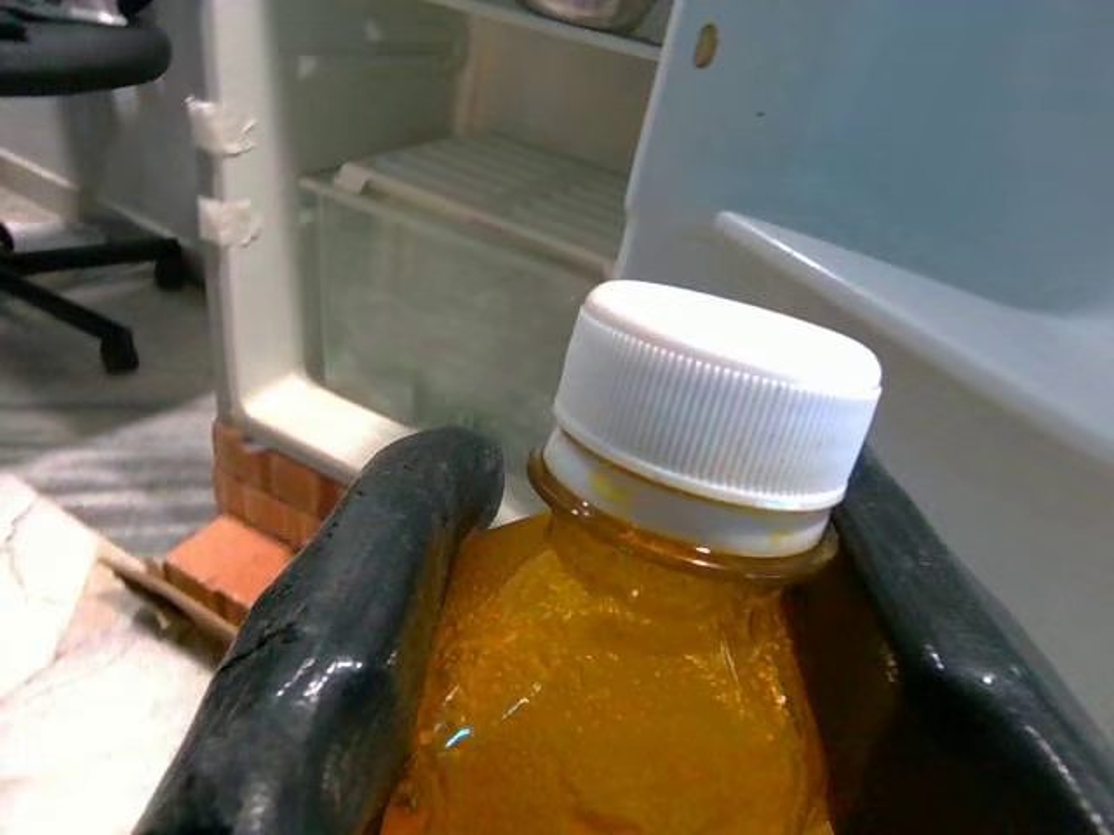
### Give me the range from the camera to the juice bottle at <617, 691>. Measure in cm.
Relative to the camera, the juice bottle at <617, 691> sits at a depth of 6.6 centimetres.

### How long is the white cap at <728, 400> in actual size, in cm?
At full length, the white cap at <728, 400> measures close to 2.9 centimetres.

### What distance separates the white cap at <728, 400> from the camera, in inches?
In camera coordinates, the white cap at <728, 400> has a depth of 2.3 inches.

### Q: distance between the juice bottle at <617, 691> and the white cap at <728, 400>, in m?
The distance of the juice bottle at <617, 691> from the white cap at <728, 400> is about 0.030 metres.

